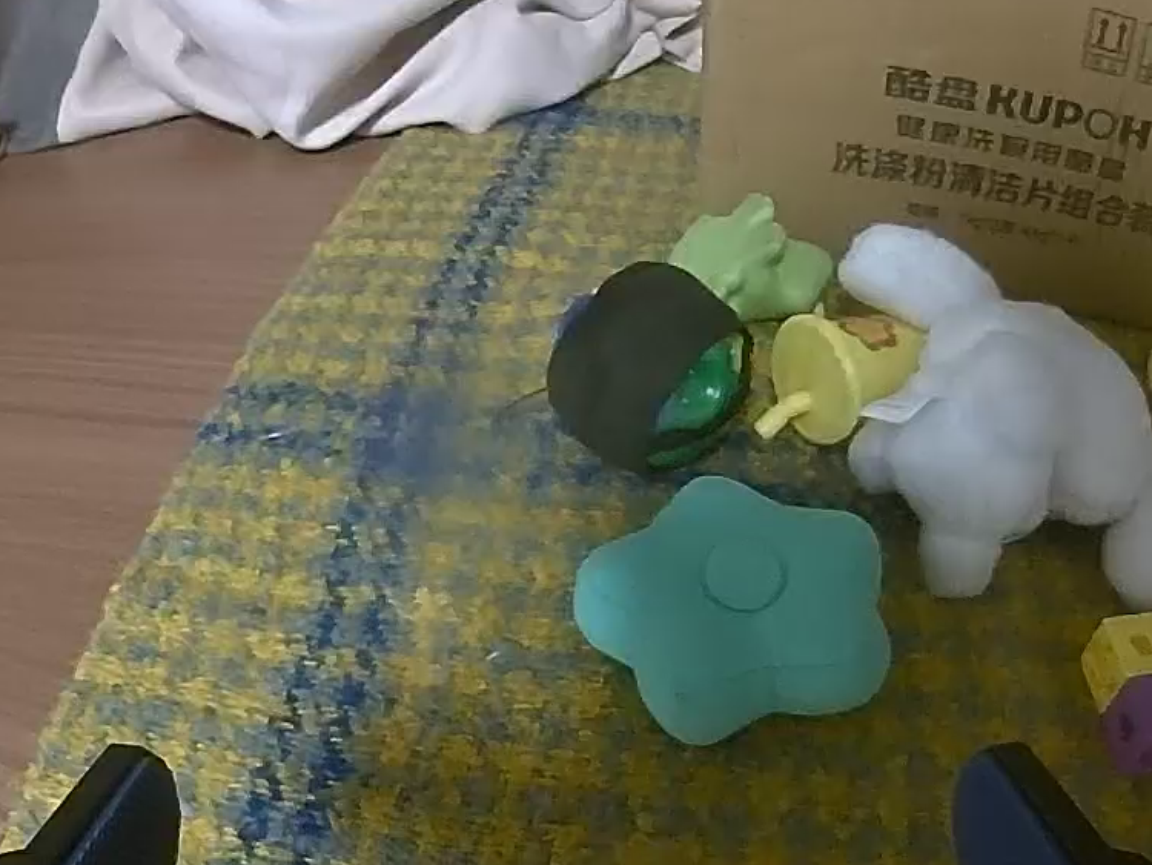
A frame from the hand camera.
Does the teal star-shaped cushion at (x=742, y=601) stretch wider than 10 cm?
No
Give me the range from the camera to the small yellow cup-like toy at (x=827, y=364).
Approximately 28.4 cm.
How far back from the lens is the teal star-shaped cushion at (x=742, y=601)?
I'd estimate 22.9 cm.
